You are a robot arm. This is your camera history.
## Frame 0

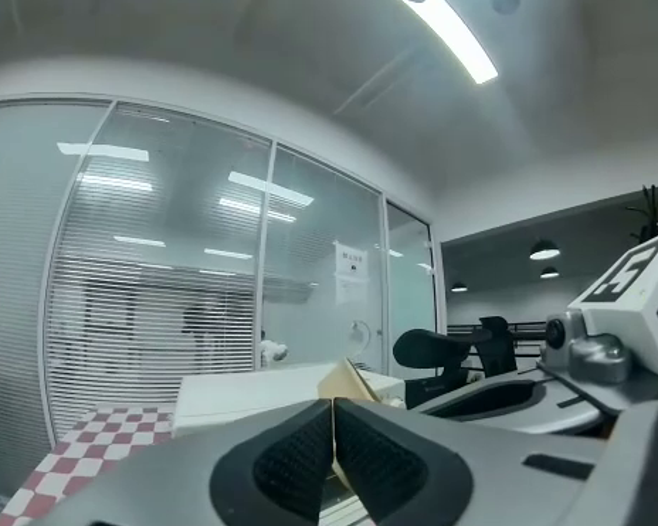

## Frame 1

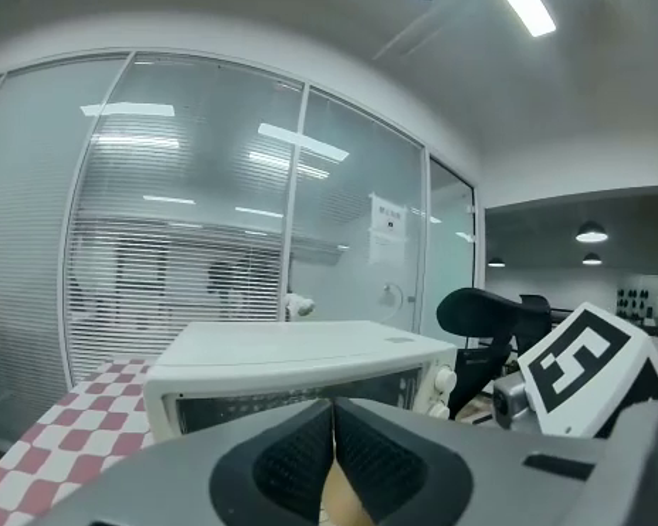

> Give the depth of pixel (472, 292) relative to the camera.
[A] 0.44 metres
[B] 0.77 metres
[A]
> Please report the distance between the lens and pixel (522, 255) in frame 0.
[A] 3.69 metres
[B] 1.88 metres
[A]
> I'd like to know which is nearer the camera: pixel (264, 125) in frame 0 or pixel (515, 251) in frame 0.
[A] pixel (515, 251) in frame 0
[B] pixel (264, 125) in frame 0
[B]
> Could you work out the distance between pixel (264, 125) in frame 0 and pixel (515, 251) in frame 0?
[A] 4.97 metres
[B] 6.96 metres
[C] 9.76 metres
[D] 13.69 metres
[A]
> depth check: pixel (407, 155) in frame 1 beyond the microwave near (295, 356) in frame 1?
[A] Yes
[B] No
[A]
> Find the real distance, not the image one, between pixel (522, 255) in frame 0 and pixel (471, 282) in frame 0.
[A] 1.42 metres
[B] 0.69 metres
[A]
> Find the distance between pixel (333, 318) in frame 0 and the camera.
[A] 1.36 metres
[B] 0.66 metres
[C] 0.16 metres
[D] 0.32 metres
[A]
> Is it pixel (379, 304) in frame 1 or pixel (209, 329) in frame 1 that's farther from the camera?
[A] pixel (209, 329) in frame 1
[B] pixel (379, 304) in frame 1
[B]
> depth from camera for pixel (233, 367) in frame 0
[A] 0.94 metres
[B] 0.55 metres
[A]
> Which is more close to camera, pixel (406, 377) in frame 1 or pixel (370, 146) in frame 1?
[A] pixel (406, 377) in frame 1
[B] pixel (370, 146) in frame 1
[A]
